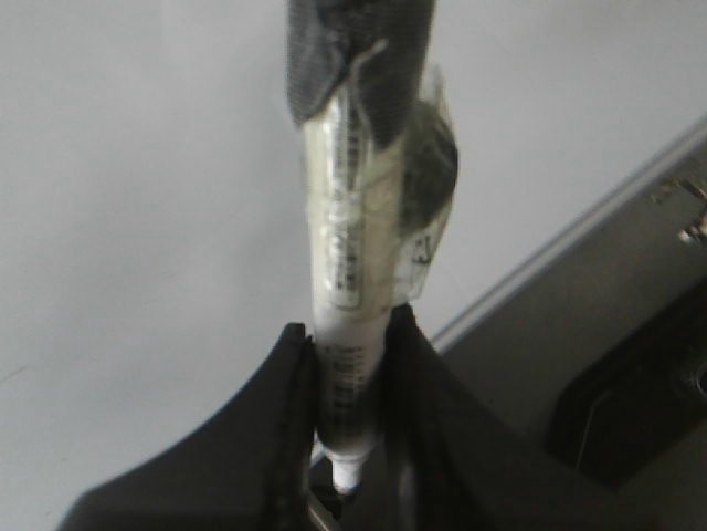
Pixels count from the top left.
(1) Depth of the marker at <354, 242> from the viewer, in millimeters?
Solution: 86 millimeters
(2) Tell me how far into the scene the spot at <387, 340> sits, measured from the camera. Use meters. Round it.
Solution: 0.11 meters
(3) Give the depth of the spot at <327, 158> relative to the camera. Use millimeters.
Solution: 79 millimeters
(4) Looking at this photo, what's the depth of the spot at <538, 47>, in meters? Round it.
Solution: 0.19 meters
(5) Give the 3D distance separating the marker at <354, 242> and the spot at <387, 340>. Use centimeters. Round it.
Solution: 3 centimeters
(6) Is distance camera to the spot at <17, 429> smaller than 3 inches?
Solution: No
